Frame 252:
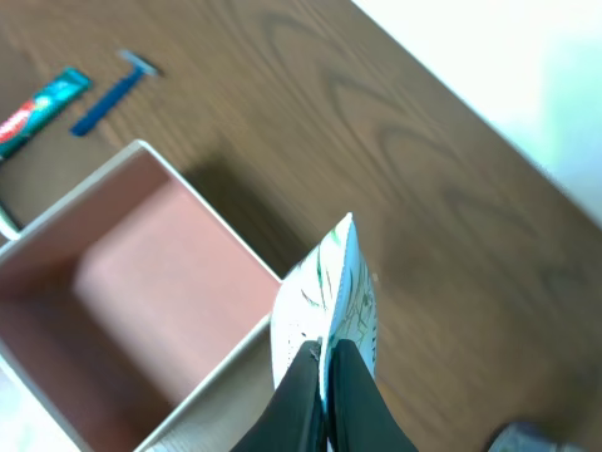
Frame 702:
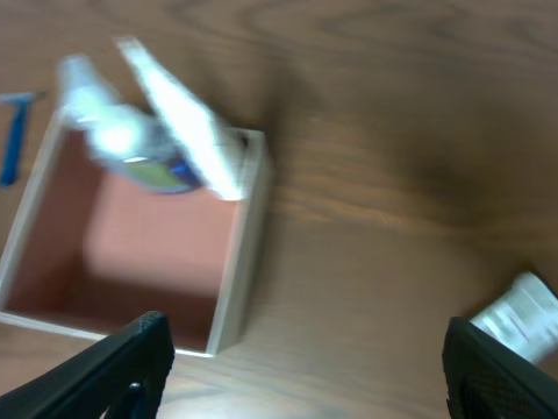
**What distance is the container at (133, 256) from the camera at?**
41.1 cm or so.

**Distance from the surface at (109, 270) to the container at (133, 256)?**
They're about 2.8 cm apart.

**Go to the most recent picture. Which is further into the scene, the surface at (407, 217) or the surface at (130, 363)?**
I think the surface at (407, 217).

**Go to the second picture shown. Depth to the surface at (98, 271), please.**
About 41.1 cm.

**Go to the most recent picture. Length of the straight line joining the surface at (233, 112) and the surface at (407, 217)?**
Straight line: 23.1 cm.

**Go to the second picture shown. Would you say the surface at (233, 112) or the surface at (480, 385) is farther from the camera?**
The surface at (233, 112), it's more distant.

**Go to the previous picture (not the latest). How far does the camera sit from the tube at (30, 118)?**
Around 44.8 cm.

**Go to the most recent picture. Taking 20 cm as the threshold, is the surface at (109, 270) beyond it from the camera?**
yes

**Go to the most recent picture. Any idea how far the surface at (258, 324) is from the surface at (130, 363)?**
approx 31.5 cm

